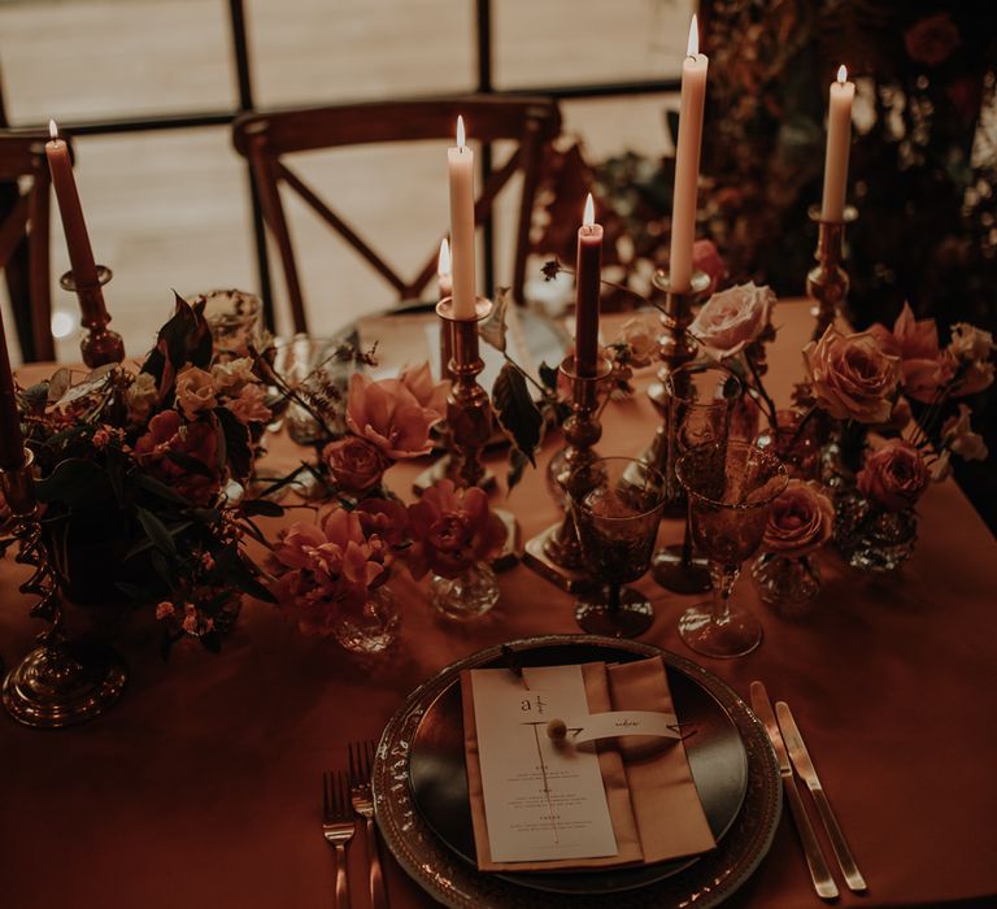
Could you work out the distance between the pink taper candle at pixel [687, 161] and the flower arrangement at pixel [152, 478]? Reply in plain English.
Around 1.8 feet, point to point.
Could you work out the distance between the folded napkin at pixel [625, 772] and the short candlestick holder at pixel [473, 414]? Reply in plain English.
Around 1.2 feet, point to point.
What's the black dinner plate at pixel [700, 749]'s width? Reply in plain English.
Probably around 0.9 feet.
